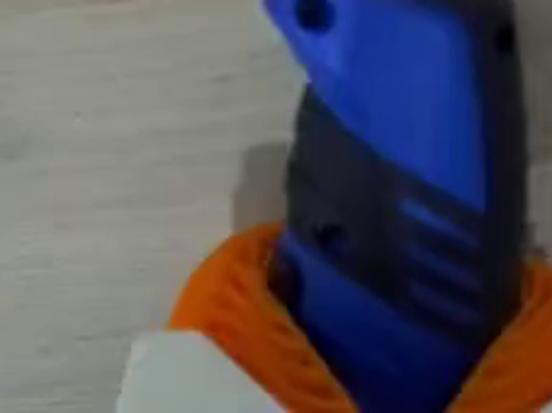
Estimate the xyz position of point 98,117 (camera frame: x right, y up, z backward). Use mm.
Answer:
(-38, 19, -198)

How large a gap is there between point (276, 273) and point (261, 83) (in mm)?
41

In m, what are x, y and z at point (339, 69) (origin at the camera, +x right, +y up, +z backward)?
(0.012, 0.026, -0.170)

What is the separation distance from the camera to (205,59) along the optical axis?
0.190 m

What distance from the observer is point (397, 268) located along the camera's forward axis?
0.169m

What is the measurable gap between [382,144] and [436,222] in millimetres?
18

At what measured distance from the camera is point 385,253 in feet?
0.557

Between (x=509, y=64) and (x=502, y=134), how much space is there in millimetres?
14

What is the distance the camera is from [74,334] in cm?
22.4

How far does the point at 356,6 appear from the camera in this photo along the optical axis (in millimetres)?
168

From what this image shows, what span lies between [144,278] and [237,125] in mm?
46

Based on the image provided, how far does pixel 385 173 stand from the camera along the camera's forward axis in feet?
0.554

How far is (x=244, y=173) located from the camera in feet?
0.658

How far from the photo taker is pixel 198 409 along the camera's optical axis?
0.500ft

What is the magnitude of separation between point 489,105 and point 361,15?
0.030m

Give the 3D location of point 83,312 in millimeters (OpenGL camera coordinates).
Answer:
(-45, -25, -221)

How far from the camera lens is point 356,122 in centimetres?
17.0

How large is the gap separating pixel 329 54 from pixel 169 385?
0.068 m
